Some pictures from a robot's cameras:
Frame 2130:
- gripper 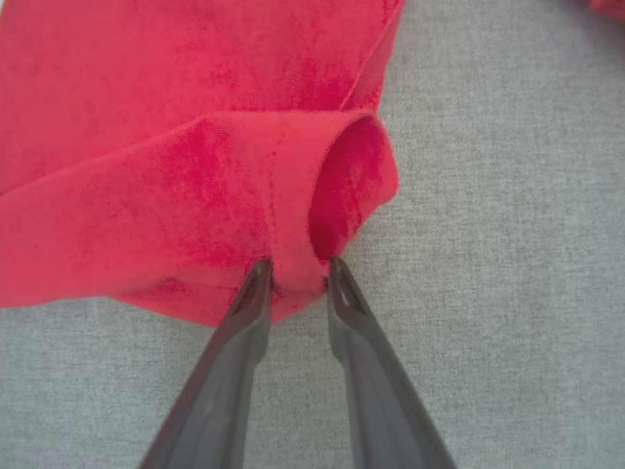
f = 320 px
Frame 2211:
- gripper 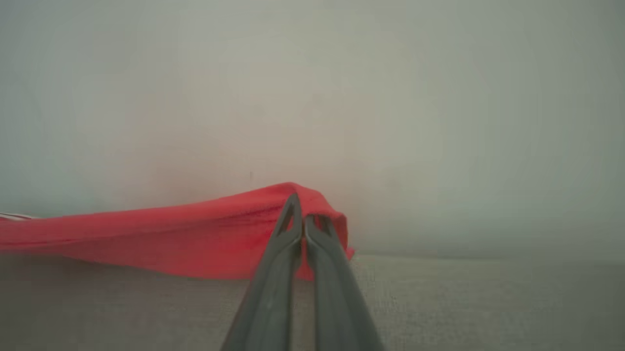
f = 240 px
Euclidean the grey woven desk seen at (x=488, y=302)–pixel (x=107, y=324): 27.6 cm
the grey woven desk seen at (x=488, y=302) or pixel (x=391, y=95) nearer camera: The grey woven desk seen at (x=488, y=302)
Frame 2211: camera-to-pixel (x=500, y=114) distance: 22.9 cm
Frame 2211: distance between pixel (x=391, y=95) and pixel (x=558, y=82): 15.0 cm
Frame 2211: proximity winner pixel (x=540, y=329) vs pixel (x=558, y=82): Pixel (x=540, y=329)
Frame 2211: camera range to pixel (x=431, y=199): 30.0 cm
